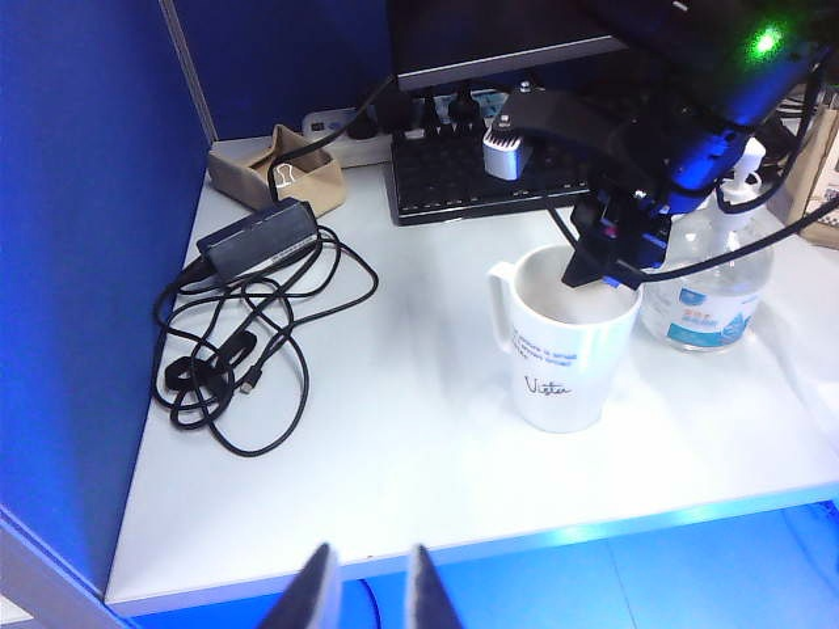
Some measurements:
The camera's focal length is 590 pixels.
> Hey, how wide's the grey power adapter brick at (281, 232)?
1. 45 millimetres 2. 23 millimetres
1. 45 millimetres
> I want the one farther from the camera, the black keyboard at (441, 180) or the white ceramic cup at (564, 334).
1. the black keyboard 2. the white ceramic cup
1. the black keyboard
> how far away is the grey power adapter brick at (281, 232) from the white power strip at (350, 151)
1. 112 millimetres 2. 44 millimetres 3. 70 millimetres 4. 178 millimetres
4. 178 millimetres
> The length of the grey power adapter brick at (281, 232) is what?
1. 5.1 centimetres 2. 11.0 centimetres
2. 11.0 centimetres
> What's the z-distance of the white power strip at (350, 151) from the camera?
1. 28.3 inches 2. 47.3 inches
1. 28.3 inches
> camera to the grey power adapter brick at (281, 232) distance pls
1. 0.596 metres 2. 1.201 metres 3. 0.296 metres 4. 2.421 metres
1. 0.596 metres
